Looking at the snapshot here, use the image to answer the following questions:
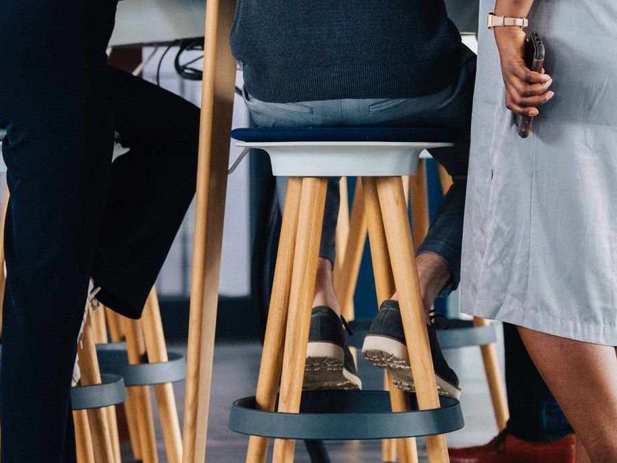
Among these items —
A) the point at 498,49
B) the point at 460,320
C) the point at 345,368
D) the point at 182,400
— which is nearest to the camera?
the point at 498,49

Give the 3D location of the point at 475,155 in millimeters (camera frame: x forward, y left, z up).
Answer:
(4087, -243, 111)

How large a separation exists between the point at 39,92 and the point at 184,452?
2.18 ft

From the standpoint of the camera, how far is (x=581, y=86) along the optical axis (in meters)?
3.94

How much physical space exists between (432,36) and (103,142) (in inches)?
23.5

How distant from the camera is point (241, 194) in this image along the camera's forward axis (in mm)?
11380

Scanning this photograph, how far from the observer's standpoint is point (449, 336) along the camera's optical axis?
5609mm

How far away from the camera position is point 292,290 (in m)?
4.21

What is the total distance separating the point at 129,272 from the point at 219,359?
5.23 meters

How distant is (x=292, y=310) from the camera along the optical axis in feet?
13.7

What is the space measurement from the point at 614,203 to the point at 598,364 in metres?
0.23

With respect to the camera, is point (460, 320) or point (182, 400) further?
point (182, 400)

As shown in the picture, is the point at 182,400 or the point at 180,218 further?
the point at 182,400

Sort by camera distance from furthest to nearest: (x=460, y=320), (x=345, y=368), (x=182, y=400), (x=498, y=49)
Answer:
(x=182, y=400), (x=460, y=320), (x=345, y=368), (x=498, y=49)

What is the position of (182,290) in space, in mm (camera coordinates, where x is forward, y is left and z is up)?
(11250, 502, -237)

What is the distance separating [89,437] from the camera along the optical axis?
198 inches

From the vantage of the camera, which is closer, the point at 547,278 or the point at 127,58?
the point at 547,278

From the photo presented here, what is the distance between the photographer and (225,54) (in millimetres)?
4684

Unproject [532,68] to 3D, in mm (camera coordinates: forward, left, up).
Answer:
(3912, -313, 228)

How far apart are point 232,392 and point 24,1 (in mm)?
4162

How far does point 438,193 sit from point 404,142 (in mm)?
7818

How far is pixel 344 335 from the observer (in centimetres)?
473

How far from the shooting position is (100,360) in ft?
18.9
